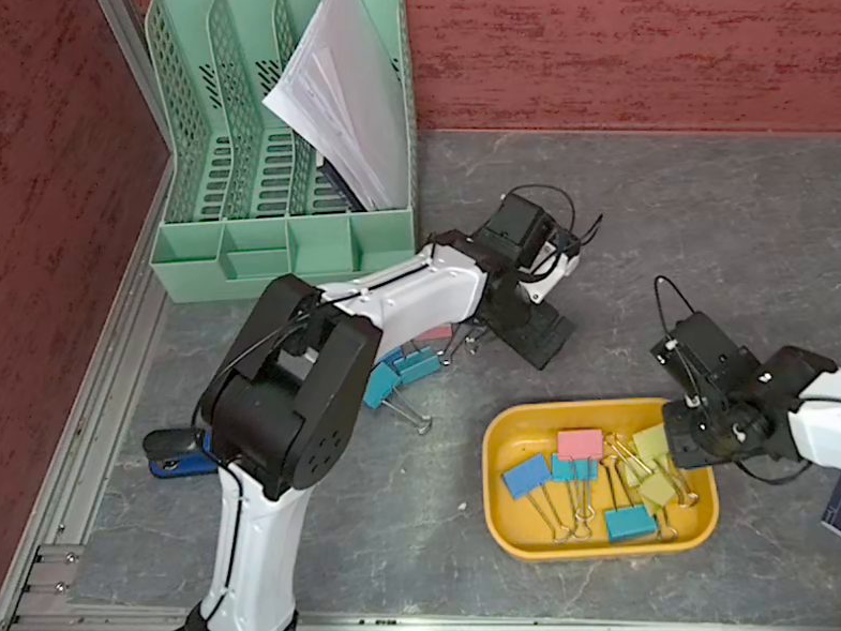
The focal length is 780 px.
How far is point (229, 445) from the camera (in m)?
0.560
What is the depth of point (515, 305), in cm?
84.3
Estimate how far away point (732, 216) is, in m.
1.136
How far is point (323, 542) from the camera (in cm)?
84.4
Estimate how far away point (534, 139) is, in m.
1.238
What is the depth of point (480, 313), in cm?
72.3
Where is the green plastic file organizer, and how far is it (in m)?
(249, 191), 1.134 m
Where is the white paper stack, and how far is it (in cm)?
(342, 87), 95.7 cm
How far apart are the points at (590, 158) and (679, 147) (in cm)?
14.5
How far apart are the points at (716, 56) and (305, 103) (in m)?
0.605
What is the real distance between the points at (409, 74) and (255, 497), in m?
0.729
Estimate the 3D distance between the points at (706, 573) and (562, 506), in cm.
16.6
